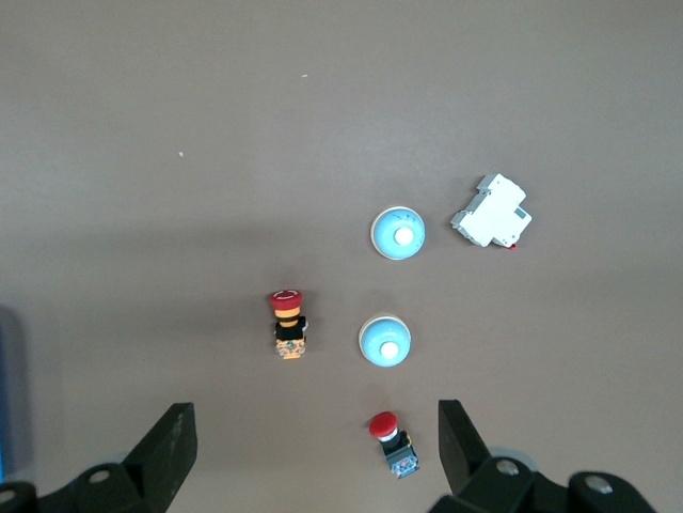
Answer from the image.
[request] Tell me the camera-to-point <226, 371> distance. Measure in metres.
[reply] 0.520 metres
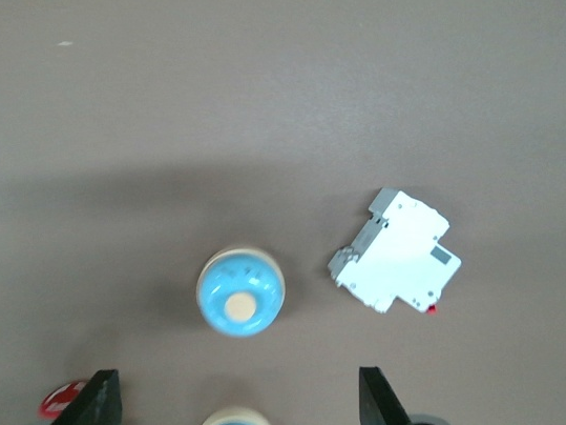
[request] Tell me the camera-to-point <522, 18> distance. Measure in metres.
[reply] 0.293 metres
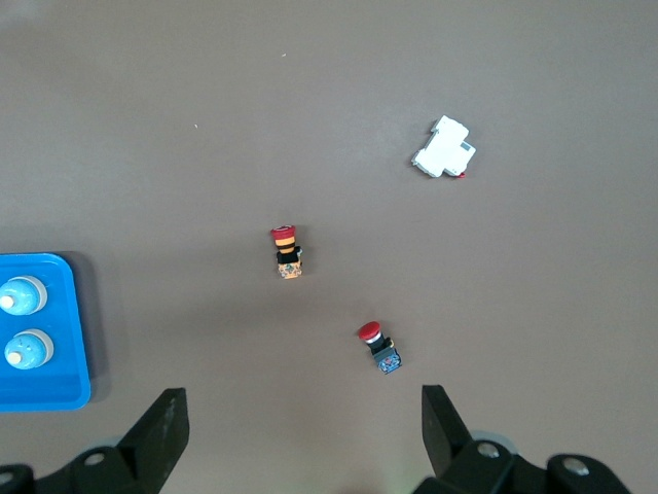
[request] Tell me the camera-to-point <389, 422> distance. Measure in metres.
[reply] 0.675 metres
